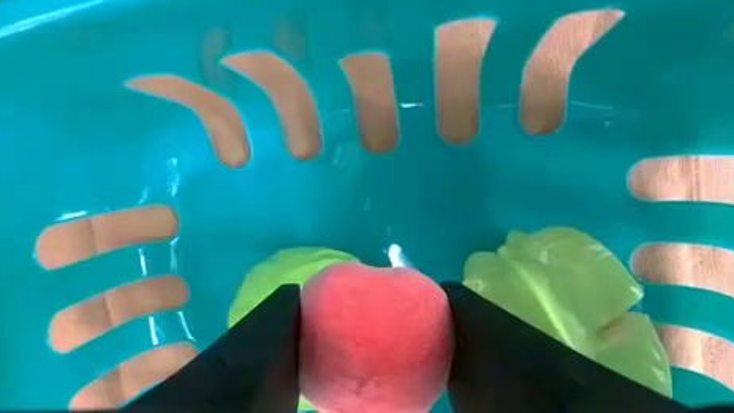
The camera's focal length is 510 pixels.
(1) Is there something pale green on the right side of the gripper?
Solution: Yes, a pale green, crumpled-looking item is there.
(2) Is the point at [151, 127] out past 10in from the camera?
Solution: No.
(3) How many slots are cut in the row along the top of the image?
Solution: Five slots.
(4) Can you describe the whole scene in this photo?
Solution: A dark gripper holds a rounded pinkish-red object over a shiny teal plastic basket with slots cut through it. Two pale green, crumpled-looking items lie in the basket behind the gripper. A light brown, wood-like surface shows through the slots.
